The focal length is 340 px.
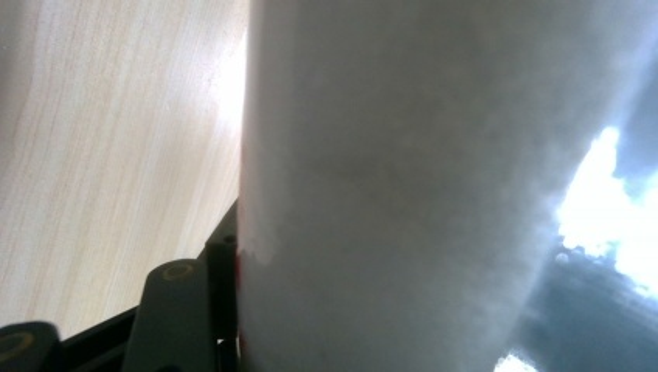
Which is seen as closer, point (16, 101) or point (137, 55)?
point (16, 101)

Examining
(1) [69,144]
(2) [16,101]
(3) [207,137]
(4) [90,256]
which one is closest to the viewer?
(2) [16,101]

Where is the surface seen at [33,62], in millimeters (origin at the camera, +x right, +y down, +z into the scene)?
(-111, -47, 126)

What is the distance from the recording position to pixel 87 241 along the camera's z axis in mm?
177

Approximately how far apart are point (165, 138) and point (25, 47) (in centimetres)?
8.4

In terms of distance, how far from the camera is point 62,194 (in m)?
0.15

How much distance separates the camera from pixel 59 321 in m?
0.18

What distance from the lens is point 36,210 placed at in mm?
147

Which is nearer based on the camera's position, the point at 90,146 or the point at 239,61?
the point at 90,146

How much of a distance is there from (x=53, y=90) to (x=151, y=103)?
0.05 m

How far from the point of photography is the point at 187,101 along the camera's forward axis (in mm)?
209

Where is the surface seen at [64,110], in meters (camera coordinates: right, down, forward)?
(-0.112, -0.033, 0.143)

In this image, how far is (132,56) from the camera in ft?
0.54

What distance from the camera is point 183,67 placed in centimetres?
19.7

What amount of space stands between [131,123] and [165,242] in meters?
0.10

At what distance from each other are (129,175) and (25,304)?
75 millimetres

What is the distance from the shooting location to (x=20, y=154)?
133 mm
